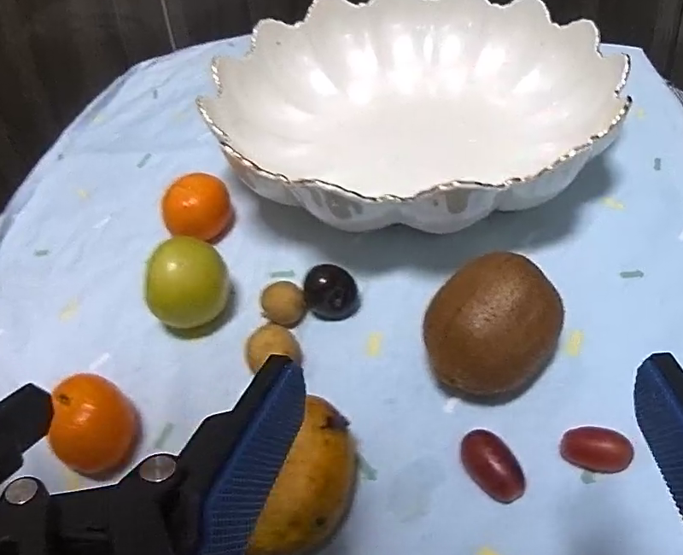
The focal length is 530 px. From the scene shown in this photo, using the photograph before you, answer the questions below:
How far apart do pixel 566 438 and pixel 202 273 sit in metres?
0.18

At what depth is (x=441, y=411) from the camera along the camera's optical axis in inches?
8.75

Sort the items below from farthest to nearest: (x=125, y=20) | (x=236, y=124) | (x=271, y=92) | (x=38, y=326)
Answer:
(x=125, y=20), (x=271, y=92), (x=236, y=124), (x=38, y=326)

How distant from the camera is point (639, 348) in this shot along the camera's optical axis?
0.719 ft

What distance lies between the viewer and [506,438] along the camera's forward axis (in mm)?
207

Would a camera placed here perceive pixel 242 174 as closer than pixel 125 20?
Yes

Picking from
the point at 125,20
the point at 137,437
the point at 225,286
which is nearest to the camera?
the point at 137,437

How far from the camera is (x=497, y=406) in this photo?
0.22 metres

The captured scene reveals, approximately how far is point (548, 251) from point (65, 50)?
1.963 feet

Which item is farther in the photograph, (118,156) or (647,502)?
(118,156)

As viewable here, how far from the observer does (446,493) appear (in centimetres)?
19.6

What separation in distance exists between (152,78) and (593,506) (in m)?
0.52

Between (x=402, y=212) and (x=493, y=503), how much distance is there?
0.14 meters

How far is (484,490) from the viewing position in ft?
0.63

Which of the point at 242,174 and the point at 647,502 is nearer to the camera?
the point at 647,502

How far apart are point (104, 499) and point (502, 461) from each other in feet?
0.51

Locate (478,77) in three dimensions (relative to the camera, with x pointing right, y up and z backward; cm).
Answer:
(10.7, 16.2, -39.3)

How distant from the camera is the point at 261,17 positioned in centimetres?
62.2

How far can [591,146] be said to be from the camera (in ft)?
0.74

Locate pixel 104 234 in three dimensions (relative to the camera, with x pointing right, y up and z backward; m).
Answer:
(-0.167, 0.025, -0.341)

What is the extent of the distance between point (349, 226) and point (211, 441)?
19.0cm

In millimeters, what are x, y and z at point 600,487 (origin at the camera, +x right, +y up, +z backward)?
(98, -88, -181)

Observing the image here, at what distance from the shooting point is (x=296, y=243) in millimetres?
310
